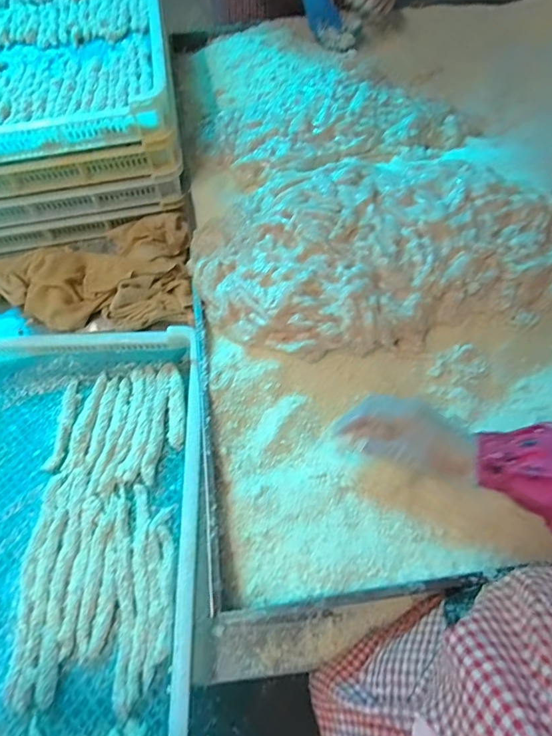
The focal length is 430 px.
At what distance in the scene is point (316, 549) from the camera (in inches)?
18.04

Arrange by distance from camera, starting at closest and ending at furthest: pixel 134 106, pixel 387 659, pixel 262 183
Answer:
1. pixel 387 659
2. pixel 134 106
3. pixel 262 183

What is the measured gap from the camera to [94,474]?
52.3cm

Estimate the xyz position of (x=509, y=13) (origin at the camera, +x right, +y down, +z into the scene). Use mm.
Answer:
(508, -779, 904)

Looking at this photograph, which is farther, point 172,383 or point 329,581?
point 172,383

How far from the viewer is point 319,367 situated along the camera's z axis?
0.526m

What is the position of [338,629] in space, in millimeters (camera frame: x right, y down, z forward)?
(61, 264, 486)

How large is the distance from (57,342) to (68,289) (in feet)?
0.303

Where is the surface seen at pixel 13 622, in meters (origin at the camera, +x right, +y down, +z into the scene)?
(-0.281, 0.266, 0.469)

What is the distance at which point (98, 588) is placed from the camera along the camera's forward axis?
47.4cm

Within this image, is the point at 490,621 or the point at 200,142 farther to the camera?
the point at 200,142

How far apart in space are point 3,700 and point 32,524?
157mm

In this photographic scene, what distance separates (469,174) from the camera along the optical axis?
22.16 inches

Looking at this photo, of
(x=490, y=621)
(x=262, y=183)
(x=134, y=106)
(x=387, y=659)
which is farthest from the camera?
(x=262, y=183)

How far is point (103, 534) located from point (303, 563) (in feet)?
0.740

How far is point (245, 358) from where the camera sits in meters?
0.534

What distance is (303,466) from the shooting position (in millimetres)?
504

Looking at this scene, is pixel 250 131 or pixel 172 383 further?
pixel 250 131

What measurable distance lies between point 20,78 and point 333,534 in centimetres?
76.6

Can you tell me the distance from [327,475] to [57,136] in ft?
1.806

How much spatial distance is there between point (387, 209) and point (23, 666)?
64.5 centimetres

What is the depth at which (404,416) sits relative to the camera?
449 millimetres

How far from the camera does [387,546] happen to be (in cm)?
45.9
